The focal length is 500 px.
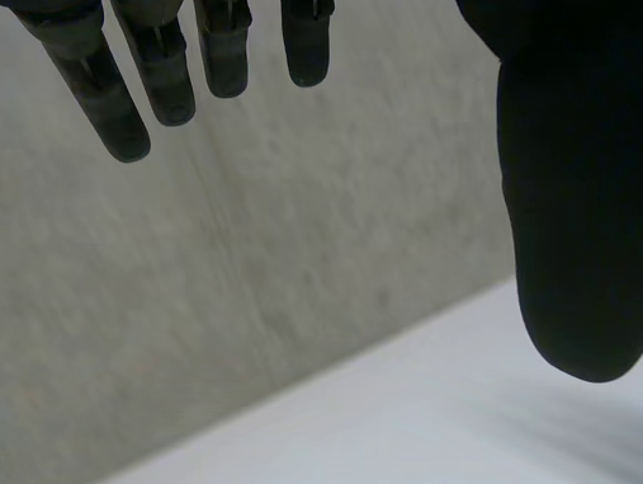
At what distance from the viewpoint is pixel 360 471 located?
504mm

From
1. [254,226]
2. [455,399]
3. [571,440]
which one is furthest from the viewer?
[254,226]

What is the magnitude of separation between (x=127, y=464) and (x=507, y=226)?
29.50 inches

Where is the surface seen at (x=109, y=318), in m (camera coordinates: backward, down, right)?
(-0.644, 0.100, -0.276)

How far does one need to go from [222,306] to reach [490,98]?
59.5cm

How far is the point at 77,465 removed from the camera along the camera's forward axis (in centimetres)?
63.1

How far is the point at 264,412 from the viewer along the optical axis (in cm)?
69.6

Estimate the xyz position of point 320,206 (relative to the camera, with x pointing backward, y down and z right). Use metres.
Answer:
(-0.767, -0.054, -0.002)

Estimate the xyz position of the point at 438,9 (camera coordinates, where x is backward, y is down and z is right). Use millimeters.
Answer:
(-846, -387, 194)

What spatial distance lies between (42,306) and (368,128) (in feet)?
1.732

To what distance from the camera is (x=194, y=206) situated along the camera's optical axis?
688mm

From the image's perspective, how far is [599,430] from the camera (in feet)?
1.525

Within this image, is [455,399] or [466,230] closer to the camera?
[455,399]

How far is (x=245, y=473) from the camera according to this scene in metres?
0.563

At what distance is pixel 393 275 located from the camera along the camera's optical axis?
826 mm

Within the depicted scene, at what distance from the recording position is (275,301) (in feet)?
2.430

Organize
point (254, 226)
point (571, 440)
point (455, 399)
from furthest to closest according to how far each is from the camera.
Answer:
point (254, 226) → point (455, 399) → point (571, 440)

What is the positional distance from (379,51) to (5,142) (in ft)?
1.784

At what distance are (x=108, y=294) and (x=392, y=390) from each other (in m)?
0.392

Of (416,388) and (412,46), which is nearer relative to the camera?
(416,388)

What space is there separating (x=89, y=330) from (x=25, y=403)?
114mm

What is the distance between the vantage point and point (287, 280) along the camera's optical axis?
2.453ft

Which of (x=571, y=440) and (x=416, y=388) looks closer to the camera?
(x=571, y=440)
